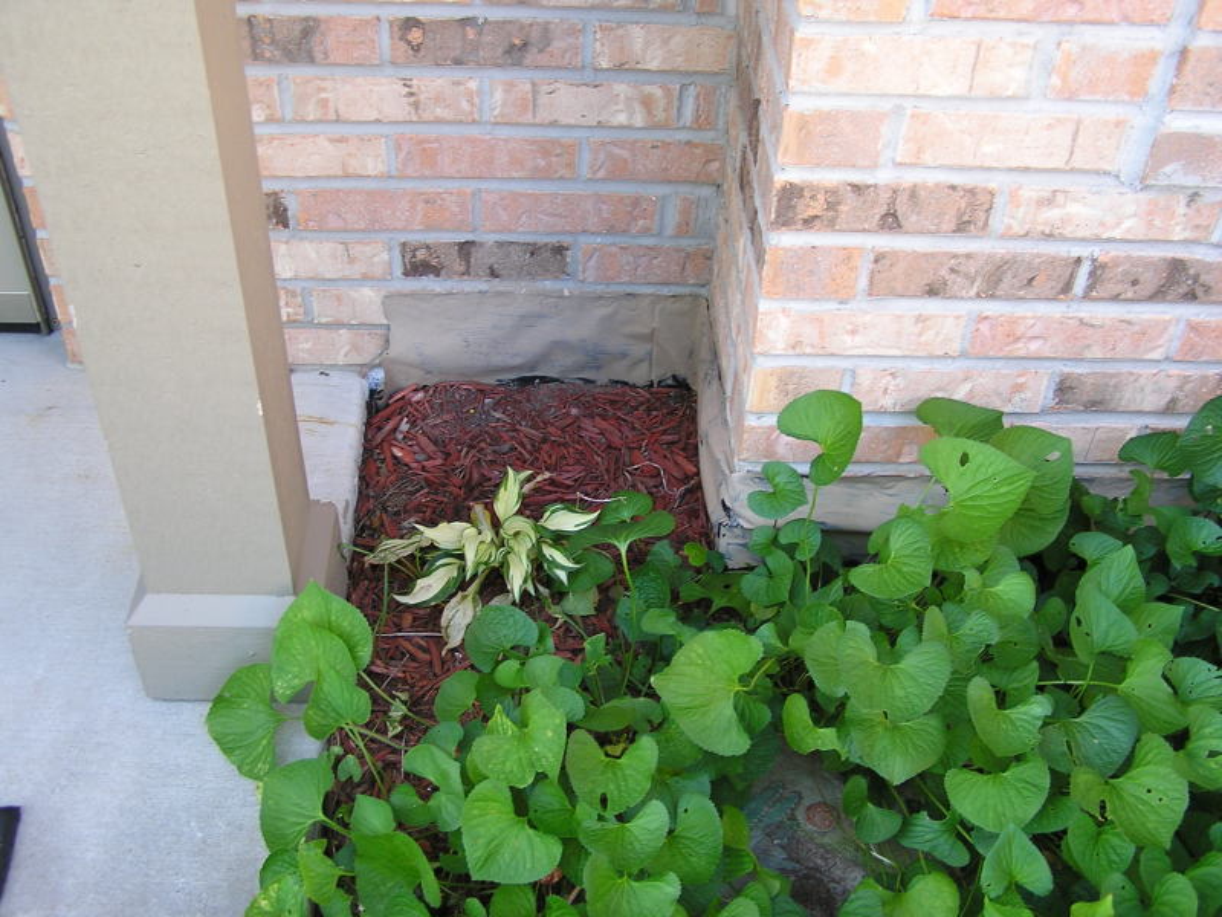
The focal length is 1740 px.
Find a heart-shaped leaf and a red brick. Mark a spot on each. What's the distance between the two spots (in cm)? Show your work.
Heart-shaped leaf: pixel (709, 688), depth ≈ 146.0 cm
Red brick: pixel (909, 66), depth ≈ 148.8 cm
Difference in the image plane ≈ 55.4 cm
Depth difference = 148.8 - 146.0 = 2.8 cm
Total distance = √(difference in the image plane² + depth difference²) = √(55.4² + 2.8²) = 55.5 cm
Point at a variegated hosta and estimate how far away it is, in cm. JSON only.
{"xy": [486, 554], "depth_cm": 173.6}
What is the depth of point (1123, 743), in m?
1.451
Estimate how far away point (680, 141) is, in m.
1.870
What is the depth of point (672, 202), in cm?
191.2
